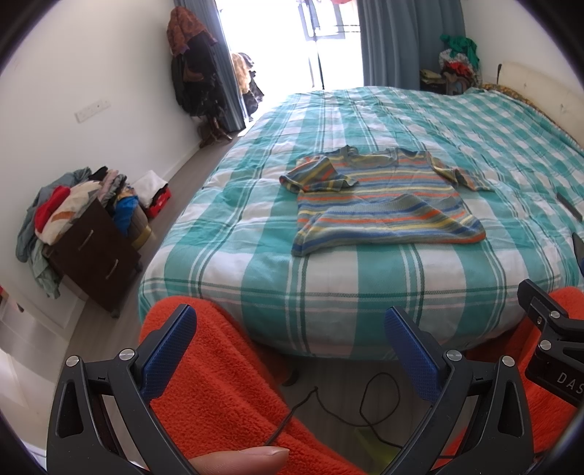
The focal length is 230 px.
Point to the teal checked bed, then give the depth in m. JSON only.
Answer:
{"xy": [329, 289], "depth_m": 0.302}

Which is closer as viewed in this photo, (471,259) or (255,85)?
(471,259)

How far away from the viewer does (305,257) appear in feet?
1.14

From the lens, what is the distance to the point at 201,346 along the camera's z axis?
222 millimetres

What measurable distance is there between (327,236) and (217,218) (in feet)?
0.90

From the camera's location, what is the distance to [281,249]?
381 millimetres

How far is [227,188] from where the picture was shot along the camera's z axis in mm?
590

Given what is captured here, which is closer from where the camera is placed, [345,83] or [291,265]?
[291,265]

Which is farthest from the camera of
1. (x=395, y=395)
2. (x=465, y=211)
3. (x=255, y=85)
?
(x=255, y=85)

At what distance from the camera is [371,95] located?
1.14 m

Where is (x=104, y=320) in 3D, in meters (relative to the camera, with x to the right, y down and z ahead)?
(-1.043, 0.446, 0.891)

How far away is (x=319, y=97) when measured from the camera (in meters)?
1.23

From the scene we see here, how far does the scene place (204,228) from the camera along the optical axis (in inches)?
18.22

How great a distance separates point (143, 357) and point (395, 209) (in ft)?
1.41

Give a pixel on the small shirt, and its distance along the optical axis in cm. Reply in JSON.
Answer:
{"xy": [383, 205], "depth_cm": 41.2}

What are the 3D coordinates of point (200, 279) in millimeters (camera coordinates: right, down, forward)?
(-148, 63, 352)

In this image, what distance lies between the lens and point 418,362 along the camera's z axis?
0.07 meters

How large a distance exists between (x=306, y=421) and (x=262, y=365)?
17.35 inches

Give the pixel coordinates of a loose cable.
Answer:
(365, 406)

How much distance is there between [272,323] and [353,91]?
1.61 m
